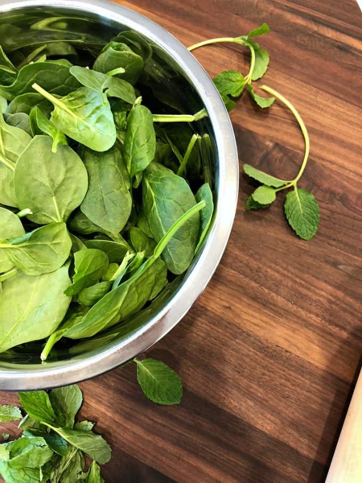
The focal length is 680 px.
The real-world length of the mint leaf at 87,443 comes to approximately 4.4 centimetres.
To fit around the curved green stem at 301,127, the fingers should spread 0.3 centimetres.
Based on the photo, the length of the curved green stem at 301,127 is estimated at 6.9 centimetres.
